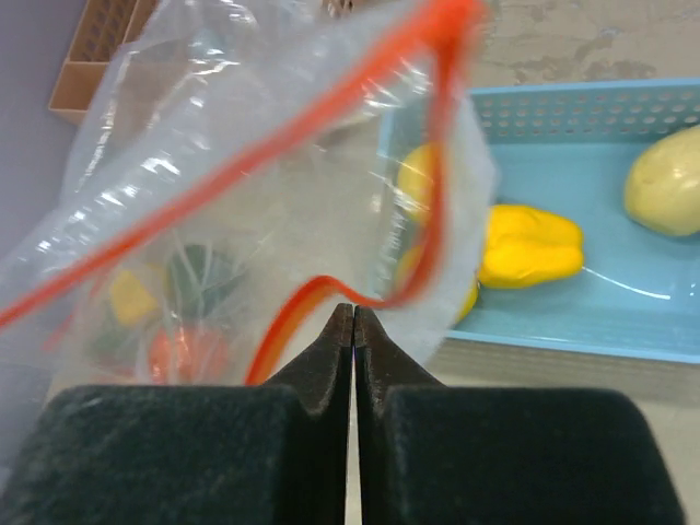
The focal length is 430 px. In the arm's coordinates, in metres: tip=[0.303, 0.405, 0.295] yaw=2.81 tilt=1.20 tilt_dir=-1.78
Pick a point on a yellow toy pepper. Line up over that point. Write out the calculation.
Yellow toy pepper: pixel (533, 245)
Spot straight below the gripper: (445, 365)
Offset right in the image ~ 0.081 m
Offset up in the image ~ 0.086 m
Image right, in the arm's axes = (cos(yaw), sin(yaw)) = (cos(2.81), sin(2.81)) = (-0.946, 0.326)
Image up, in the arm's axes = (-sin(yaw), cos(yaw)) = (-0.326, -0.946)
Move = offset right * image right + offset up * image up = 0.081 * (-0.946, 0.326) + 0.086 * (-0.326, -0.946) = (-0.105, -0.055) m
Target = tip + move = (0.303, 0.405) + (-0.105, -0.055) = (0.198, 0.350) m
Distance to move = sqrt((-0.105)**2 + (-0.055)**2) = 0.119 m
Lined up already (within 0.02 m)? 0.119 >= 0.02, so no
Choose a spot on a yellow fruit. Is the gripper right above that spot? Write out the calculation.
Yellow fruit: pixel (662, 188)
Spot straight below the gripper: (445, 365)
Offset right in the image ~ 0.178 m
Offset up in the image ~ 0.122 m
Image right, in the arm's axes = (cos(yaw), sin(yaw)) = (cos(2.81), sin(2.81)) = (-0.946, 0.326)
Image up, in the arm's axes = (-sin(yaw), cos(yaw)) = (-0.326, -0.946)
Move = offset right * image right + offset up * image up = 0.178 * (-0.946, 0.326) + 0.122 * (-0.326, -0.946) = (-0.208, -0.057) m
Target = tip + move = (0.303, 0.405) + (-0.208, -0.057) = (0.095, 0.348) m
Distance to move = sqrt((-0.208)**2 + (-0.057)**2) = 0.216 m
Lined up (within 0.02 m)? 0.216 >= 0.02, so no
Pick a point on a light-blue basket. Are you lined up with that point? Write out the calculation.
Light-blue basket: pixel (567, 141)
Spot straight below the gripper: (445, 365)
Offset right in the image ~ 0.129 m
Offset up in the image ~ 0.203 m
Image right, in the arm's axes = (cos(yaw), sin(yaw)) = (cos(2.81), sin(2.81)) = (-0.946, 0.326)
Image up, in the arm's axes = (-sin(yaw), cos(yaw)) = (-0.326, -0.946)
Move = offset right * image right + offset up * image up = 0.129 * (-0.946, 0.326) + 0.203 * (-0.326, -0.946) = (-0.188, -0.150) m
Target = tip + move = (0.303, 0.405) + (-0.188, -0.150) = (0.115, 0.255) m
Distance to move = sqrt((-0.188)**2 + (-0.150)**2) = 0.241 m
Lined up (within 0.02 m)? 0.241 >= 0.02, so no
